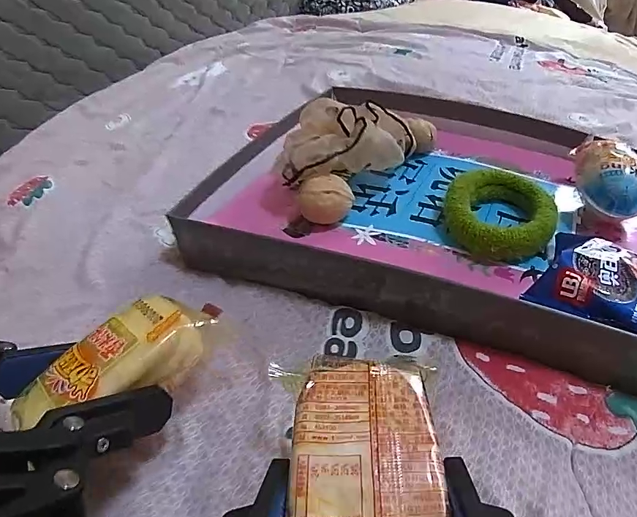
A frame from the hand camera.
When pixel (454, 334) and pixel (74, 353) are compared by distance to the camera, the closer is pixel (74, 353).
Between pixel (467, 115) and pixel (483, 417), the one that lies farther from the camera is pixel (467, 115).
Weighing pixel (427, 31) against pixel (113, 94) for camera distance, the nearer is pixel (113, 94).
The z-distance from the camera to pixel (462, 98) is 42.3cm.
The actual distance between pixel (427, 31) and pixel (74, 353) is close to 76.0cm.
